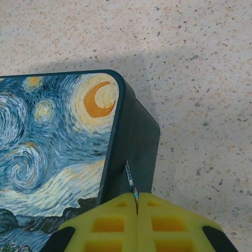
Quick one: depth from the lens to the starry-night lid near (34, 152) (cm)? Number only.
11.1
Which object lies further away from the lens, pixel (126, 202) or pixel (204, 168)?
pixel (204, 168)
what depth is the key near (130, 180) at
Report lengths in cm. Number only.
9.7
